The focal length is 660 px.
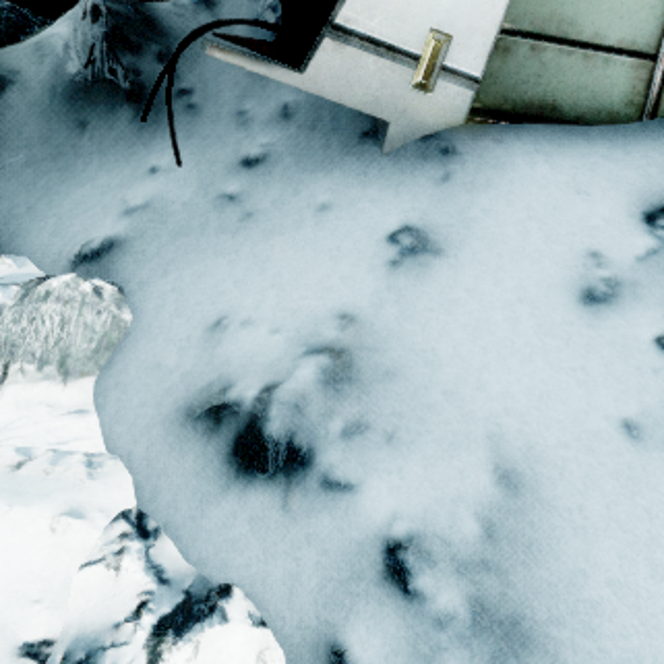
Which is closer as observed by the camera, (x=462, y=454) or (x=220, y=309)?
(x=462, y=454)

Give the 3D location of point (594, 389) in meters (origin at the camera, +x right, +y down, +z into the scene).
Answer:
(0.80, 0.17, 2.00)

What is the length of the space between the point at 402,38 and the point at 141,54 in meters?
1.81

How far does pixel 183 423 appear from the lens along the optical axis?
2.26m

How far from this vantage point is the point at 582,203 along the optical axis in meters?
2.58

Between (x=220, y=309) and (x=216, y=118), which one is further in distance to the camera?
(x=216, y=118)

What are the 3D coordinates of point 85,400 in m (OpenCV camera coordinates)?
(-0.87, 0.22, 2.51)

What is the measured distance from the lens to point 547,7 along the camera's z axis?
2730 millimetres

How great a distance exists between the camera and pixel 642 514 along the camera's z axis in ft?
5.68

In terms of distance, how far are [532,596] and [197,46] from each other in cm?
344

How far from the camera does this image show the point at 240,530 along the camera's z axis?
1.96 meters

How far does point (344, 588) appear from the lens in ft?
5.69

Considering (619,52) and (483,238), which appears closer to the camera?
(483,238)

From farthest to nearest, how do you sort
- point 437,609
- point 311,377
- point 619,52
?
point 619,52 → point 311,377 → point 437,609

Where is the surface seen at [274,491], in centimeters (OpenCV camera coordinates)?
(-15, 43, 196)

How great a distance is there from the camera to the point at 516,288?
7.59 ft

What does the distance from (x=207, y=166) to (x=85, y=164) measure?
811 mm

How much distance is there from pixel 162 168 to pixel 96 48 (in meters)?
1.11

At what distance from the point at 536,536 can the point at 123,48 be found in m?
3.45

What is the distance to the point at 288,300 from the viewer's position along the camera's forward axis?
8.16ft

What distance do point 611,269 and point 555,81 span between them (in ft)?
3.58

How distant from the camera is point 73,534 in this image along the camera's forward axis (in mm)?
2012

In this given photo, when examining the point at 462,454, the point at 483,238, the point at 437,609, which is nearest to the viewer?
the point at 437,609
